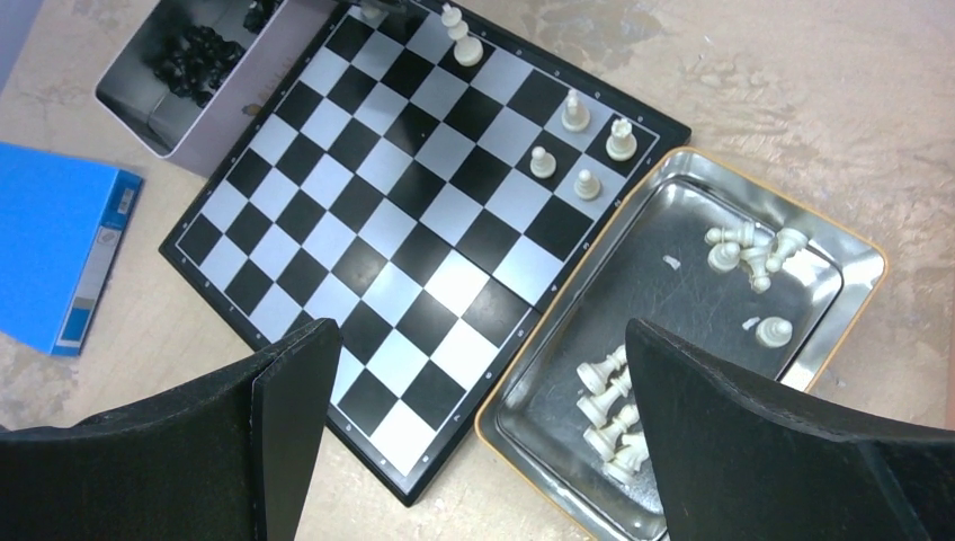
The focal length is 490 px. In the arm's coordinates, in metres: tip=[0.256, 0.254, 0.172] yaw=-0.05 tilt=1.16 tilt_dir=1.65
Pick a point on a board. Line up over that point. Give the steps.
Board: at (376, 220)
Where the gripper would land: (558, 362)
Error right in the image ≈ -0.117 m
Error up in the image ≈ 0.097 m
Image right, in the arm's axes = (cos(yaw), sin(yaw)) = (cos(-0.05), sin(-0.05)) = (0.999, -0.050)
Image up, in the arm's axes = (-sin(yaw), cos(yaw)) = (0.050, 0.999)
Move = error right × image right + error up × image up = -0.117 × (0.999, -0.050) + 0.097 × (0.050, 0.999) = (-0.112, 0.103) m
Goal = tip + move = (0.256, 0.254) + (-0.112, 0.103) = (0.144, 0.357) m
Distance to move = √((-0.112)² + 0.103²) = 0.152 m
Already lined up (within 0.02 m)? 0.152 ≥ 0.02, so no
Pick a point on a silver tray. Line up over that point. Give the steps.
Silver tray: at (641, 276)
Where the gripper would land: (558, 362)
Error right in the image ≈ 0.052 m
Error up in the image ≈ 0.050 m
Image right, in the arm's axes = (cos(yaw), sin(yaw)) = (cos(-0.05), sin(-0.05)) = (0.999, -0.050)
Image up, in the arm's axes = (-sin(yaw), cos(yaw)) = (0.050, 0.999)
Move = error right × image right + error up × image up = 0.052 × (0.999, -0.050) + 0.050 × (0.050, 0.999) = (0.054, 0.047) m
Goal = tip + move = (0.256, 0.254) + (0.054, 0.047) = (0.310, 0.301) m
Distance to move = √(0.054² + 0.047²) = 0.072 m
Already lined up (within 0.02 m)? 0.072 ≥ 0.02, so no
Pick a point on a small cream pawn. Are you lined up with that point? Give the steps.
Small cream pawn: at (774, 329)
Where the gripper would land: (558, 362)
Error right in the image ≈ 0.119 m
Error up in the image ≈ 0.015 m
Image right, in the arm's axes = (cos(yaw), sin(yaw)) = (cos(-0.05), sin(-0.05)) = (0.999, -0.050)
Image up, in the arm's axes = (-sin(yaw), cos(yaw)) = (0.050, 0.999)
Move = error right × image right + error up × image up = 0.119 × (0.999, -0.050) + 0.015 × (0.050, 0.999) = (0.120, 0.009) m
Goal = tip + move = (0.256, 0.254) + (0.120, 0.009) = (0.376, 0.263) m
Distance to move = √(0.120² + 0.009²) = 0.120 m
Lined up (within 0.02 m)? 0.120 ≥ 0.02, so no
